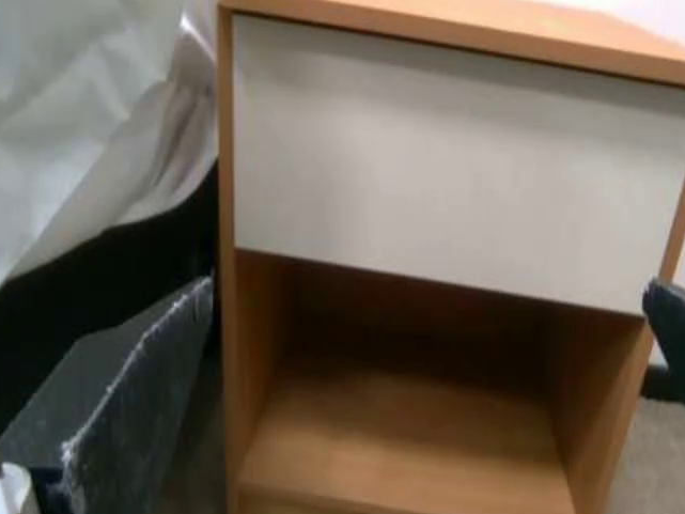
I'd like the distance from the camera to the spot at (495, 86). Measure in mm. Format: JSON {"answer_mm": 387}
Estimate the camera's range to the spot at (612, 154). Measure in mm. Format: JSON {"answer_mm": 389}
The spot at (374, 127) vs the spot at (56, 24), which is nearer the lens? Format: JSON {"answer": "spot at (56, 24)"}
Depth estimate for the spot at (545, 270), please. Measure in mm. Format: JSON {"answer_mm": 428}
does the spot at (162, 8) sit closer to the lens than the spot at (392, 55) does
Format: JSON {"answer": true}
